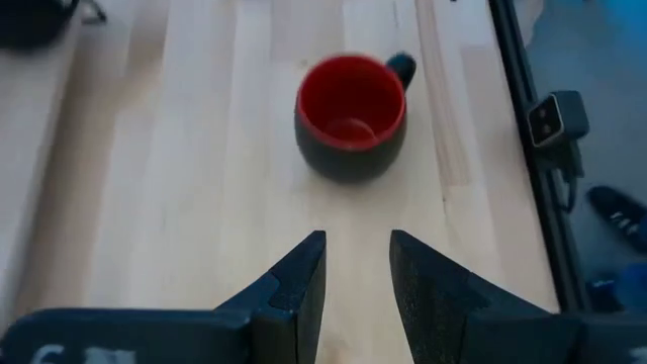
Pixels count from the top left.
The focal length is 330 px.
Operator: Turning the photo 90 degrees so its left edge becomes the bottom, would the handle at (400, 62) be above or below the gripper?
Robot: Above.
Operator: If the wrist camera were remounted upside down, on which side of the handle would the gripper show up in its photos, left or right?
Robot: Right.
